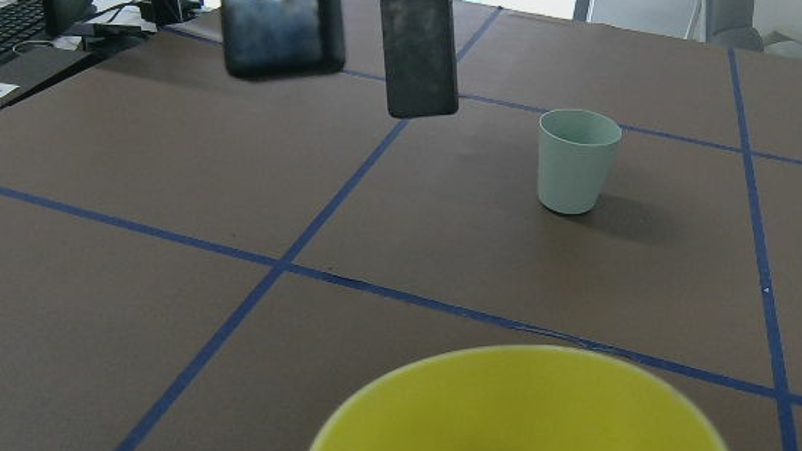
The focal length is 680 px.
What's the physical length of the green cup at x=577, y=146? Report lengths in inches.
4.0 in.
Which one is deeper in the image, the green cup at x=577, y=146 or the keyboard at x=21, y=18?
The keyboard.
What would you say the width of the green cup at x=577, y=146 is? Report lengths in inches.
2.7 in.
